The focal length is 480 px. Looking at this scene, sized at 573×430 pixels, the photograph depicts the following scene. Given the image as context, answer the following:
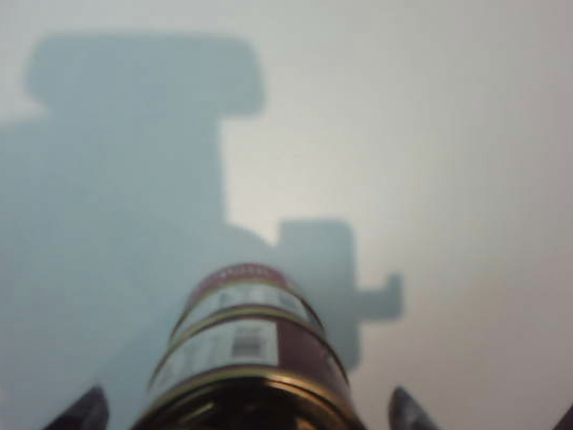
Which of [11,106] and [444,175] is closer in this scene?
[11,106]

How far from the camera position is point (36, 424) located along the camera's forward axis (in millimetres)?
189

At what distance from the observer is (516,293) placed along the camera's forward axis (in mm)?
209

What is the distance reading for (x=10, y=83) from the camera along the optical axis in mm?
175

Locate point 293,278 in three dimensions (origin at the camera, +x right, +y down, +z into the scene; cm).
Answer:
(0.3, 2.6, 19.6)

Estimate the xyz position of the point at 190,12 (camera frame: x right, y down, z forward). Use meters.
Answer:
(-0.036, -0.075, 0.180)

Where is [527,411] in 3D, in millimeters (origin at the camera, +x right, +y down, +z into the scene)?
(108, 88, 215)

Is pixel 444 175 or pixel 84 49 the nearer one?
pixel 84 49

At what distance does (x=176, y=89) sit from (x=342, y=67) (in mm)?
64

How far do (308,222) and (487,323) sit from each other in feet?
0.298

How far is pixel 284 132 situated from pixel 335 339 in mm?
88

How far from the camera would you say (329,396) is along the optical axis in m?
0.090

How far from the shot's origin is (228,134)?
186mm

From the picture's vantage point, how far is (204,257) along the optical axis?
0.190 meters

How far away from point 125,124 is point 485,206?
0.149 meters

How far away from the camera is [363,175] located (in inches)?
7.66

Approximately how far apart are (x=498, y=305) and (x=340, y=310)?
70 millimetres

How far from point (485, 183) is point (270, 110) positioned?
95mm

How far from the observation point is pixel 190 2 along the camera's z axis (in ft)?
0.588

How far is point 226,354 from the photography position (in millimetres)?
96
